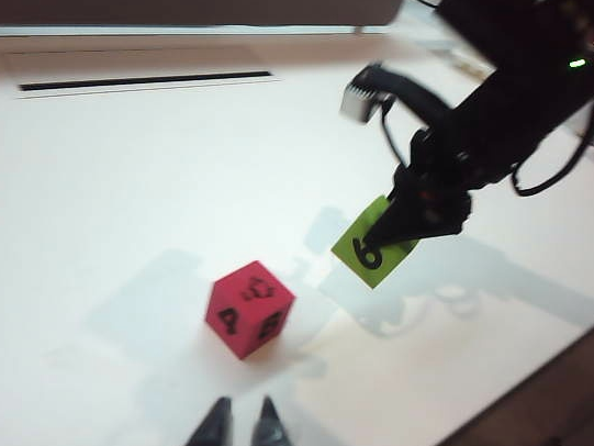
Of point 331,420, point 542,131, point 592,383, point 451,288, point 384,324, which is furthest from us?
point 592,383

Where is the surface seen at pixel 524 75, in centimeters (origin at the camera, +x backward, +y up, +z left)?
(-31.9, 9.4, -14.5)

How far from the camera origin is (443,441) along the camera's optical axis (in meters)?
0.413

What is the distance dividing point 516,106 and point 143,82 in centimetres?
52.1

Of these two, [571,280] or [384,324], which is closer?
[384,324]

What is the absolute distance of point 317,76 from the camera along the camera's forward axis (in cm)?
86.3

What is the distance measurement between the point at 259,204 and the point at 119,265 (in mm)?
176

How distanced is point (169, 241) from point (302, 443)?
22.7cm

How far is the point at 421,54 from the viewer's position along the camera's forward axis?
3.586 ft

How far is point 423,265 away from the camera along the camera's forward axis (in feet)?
1.868

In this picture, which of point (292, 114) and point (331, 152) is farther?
point (292, 114)

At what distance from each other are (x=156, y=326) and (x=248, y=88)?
0.452 meters

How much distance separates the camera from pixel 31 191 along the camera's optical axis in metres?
0.490

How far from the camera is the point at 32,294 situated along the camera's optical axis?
0.409m

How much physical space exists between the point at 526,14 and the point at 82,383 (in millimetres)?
388

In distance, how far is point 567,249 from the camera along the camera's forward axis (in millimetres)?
674

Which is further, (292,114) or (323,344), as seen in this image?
(292,114)

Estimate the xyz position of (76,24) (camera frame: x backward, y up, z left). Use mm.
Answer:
(-715, 285, 317)

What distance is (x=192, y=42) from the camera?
823mm

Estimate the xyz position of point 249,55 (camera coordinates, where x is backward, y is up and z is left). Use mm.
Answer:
(-847, 286, 80)

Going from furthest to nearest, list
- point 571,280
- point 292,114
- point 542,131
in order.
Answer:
point 292,114 → point 571,280 → point 542,131

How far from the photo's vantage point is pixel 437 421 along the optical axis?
1.397 feet

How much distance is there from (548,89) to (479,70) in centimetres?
83.5
